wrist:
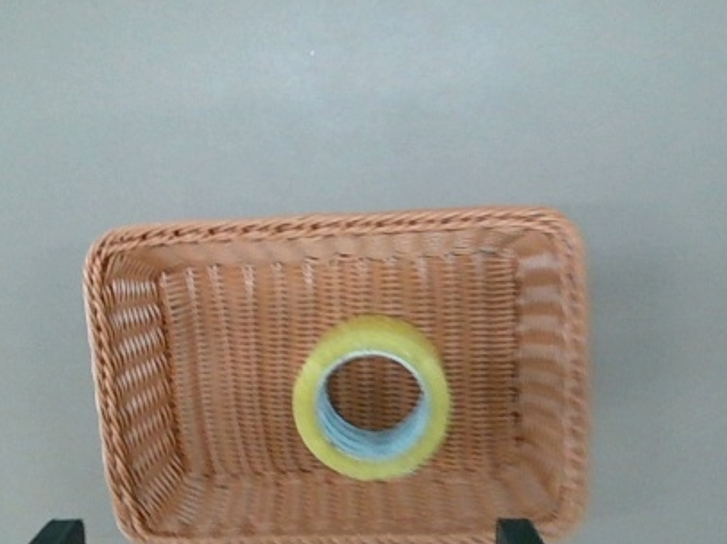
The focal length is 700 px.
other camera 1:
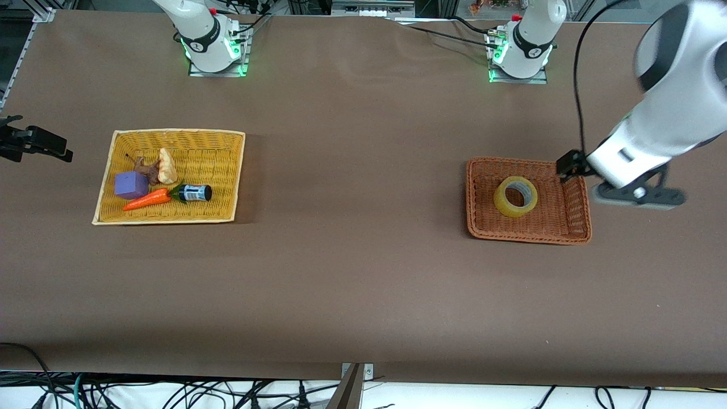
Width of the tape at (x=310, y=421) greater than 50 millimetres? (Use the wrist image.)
yes
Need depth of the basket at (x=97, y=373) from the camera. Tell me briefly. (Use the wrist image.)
Looks like 491 millimetres.
